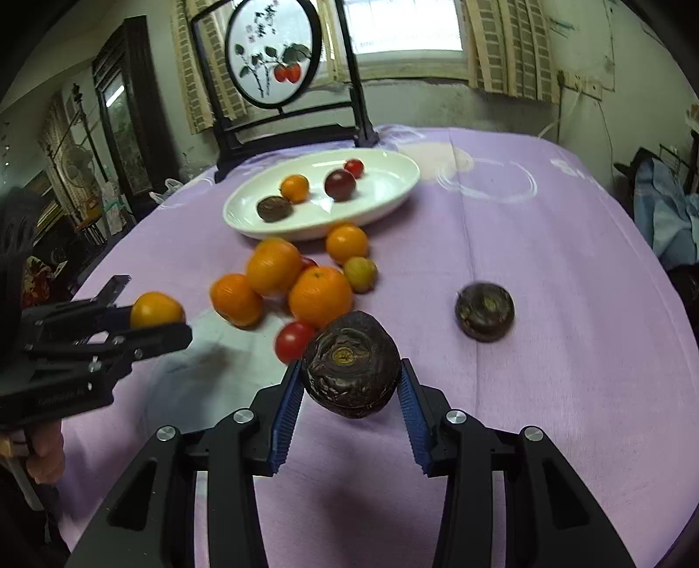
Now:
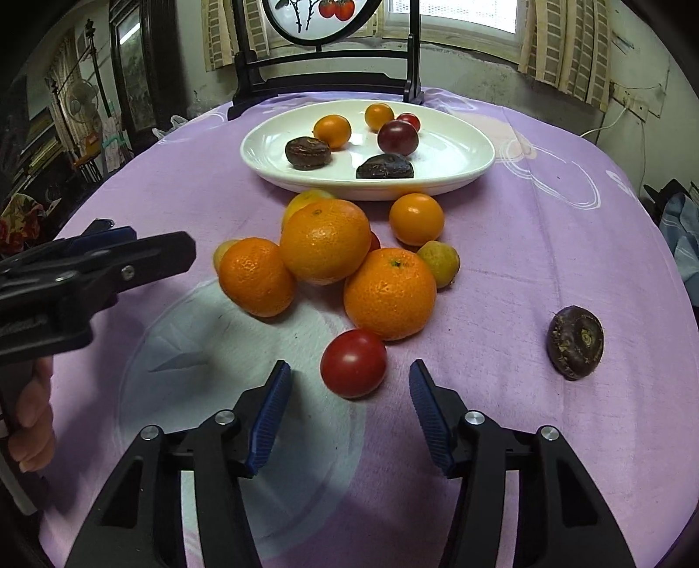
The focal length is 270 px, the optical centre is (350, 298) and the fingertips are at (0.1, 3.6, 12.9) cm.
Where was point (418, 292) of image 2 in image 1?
[331, 291]
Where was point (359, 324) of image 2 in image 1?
[299, 318]
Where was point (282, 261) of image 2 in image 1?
[248, 285]
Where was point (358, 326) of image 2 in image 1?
[297, 319]
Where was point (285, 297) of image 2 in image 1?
[254, 309]
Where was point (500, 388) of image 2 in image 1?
[413, 354]
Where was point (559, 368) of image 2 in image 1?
[469, 333]
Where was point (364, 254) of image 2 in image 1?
[295, 273]
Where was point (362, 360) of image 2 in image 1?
[298, 338]
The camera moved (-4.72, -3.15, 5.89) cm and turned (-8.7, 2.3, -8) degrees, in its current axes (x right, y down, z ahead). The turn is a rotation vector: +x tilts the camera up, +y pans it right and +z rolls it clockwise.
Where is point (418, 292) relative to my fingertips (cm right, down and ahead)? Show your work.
Match in image 1: (331, 291)
Lens distortion: small
Corrected for the turn = (331, 291) rotated by (8.7, -2.3, 8) degrees = (324, 246)
Parallax in x = 324 − 418 = -94 px
Pixels from centre = 324 − 350 = -26 px
Depth = (focal length × move right − pixels from centre × move ahead) ÷ parallax = (270 × (-4.72) − (-26) × 5.89) ÷ (-94) = (-1274.4 − (-153.14)) ÷ (-94) = -1121.26 ÷ (-94) = 11.9 cm
Right of the camera = (x − centre x) × depth ÷ focal length = (418 − 350) × 11.9 ÷ 270 = 3.0 cm
Down from the camera = (y − centre y) × depth ÷ focal length = (292 − 298) × 11.9 ÷ 270 = -0.3 cm
From the fingertips = (right, down, depth) − fingertips = (3.0, -0.3, 11.9) − (0.1, 3.6, 12.9) = (2.9, -3.9, -1.0) cm
Between the fingers? no
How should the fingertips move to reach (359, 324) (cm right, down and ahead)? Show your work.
Match in image 1: (299, 318)
Lens distortion: small
Corrected for the turn = (299, 318) rotated by (8.7, -2.3, 8) degrees = (288, 269)
Parallax in x = 288 − 359 = -71 px
Pixels from centre = 288 − 350 = -62 px
Depth = (focal length × move right − pixels from centre × move ahead) ÷ parallax = (270 × (-4.72) − (-62) × 5.89) ÷ (-71) = (-1274.4 − (-365.18)) ÷ (-71) = -909.22 ÷ (-71) = 12.8 cm
Right of the camera = (x − centre x) × depth ÷ focal length = (359 − 350) × 12.8 ÷ 270 = 0.4 cm
Down from the camera = (y − centre y) × depth ÷ focal length = (324 − 298) × 12.8 ÷ 270 = 1.2 cm
From the fingertips = (right, down, depth) − fingertips = (0.4, 1.2, 12.8) − (0.1, 3.6, 12.9) = (0.3, -2.4, -0.1) cm
Between the fingers? no
